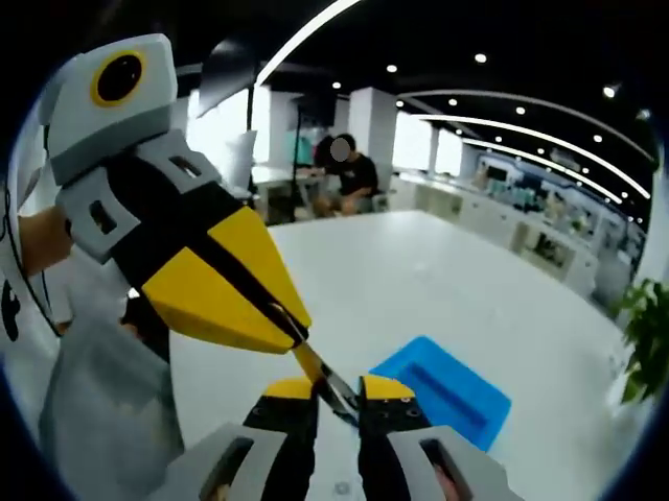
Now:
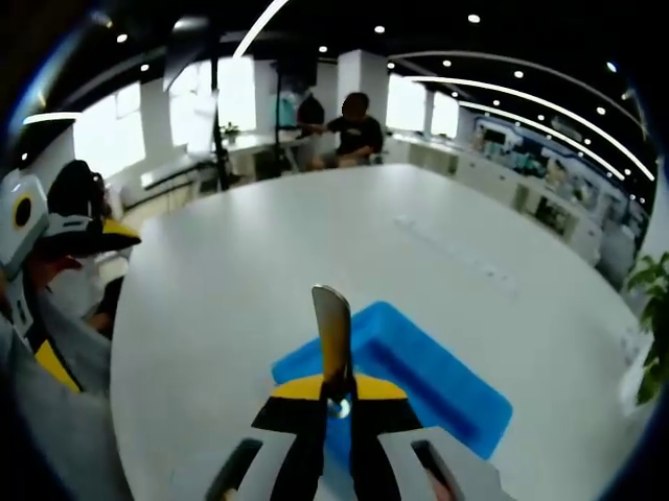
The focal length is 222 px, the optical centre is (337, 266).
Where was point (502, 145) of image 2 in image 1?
[503, 182]
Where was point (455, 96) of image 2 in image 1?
[459, 133]
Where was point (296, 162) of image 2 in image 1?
[309, 200]
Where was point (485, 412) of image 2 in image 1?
[493, 407]
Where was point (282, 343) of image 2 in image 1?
[346, 368]
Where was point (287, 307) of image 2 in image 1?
[344, 340]
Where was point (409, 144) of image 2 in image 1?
[415, 185]
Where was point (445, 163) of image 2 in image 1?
[449, 202]
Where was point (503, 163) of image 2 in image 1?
[504, 200]
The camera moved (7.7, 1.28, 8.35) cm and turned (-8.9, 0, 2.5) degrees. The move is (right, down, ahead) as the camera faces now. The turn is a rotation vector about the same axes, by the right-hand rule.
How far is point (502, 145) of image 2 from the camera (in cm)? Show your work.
Same point in image 1: (503, 182)
Lens distortion: too large to triangulate
Depth by eye ≈ 311.1 cm
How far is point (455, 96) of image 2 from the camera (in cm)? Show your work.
Same point in image 1: (459, 133)
Lens distortion: too large to triangulate
Depth by eye ≈ 384.4 cm
